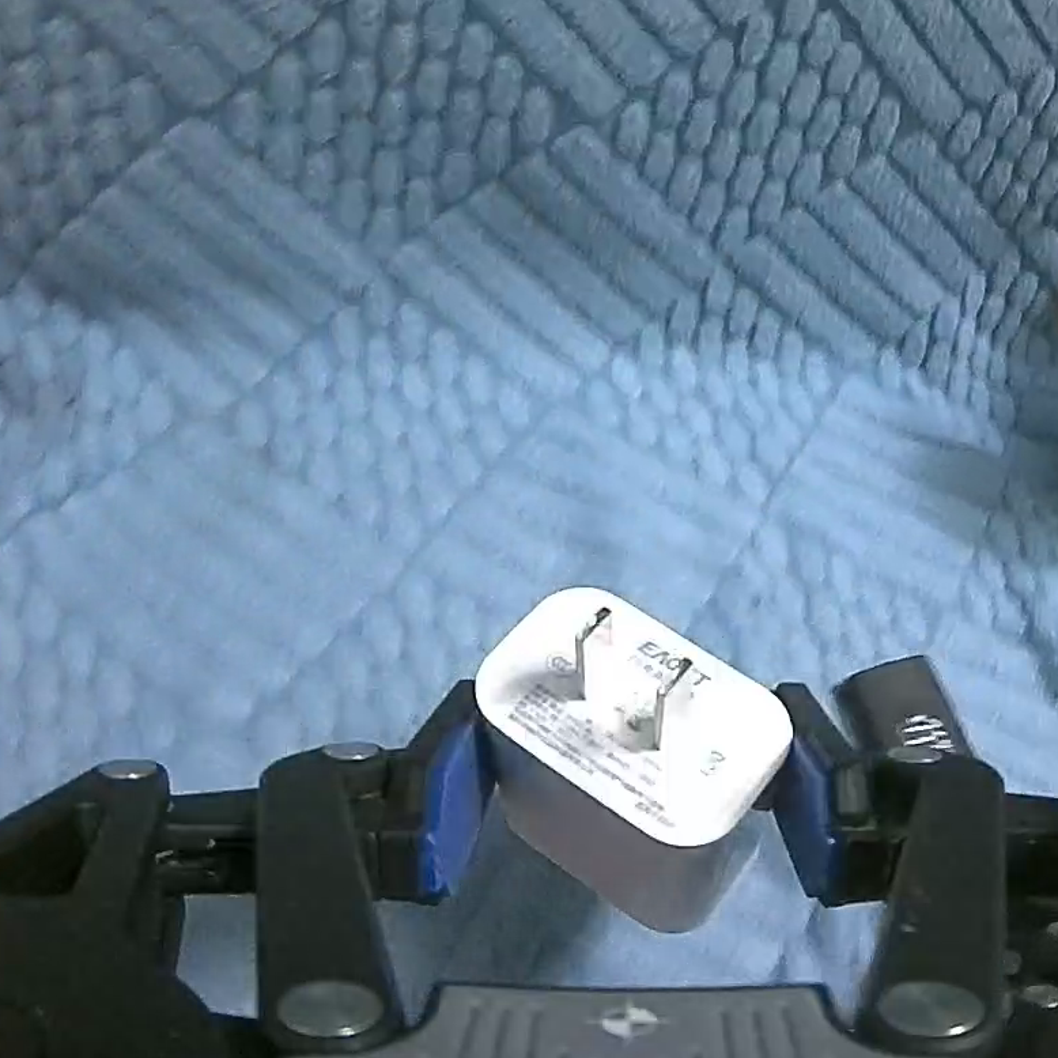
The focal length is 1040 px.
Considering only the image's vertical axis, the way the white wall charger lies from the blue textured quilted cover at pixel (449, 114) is down.
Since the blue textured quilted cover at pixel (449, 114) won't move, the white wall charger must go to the left in the image to meet it.
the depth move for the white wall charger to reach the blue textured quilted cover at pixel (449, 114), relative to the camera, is farther
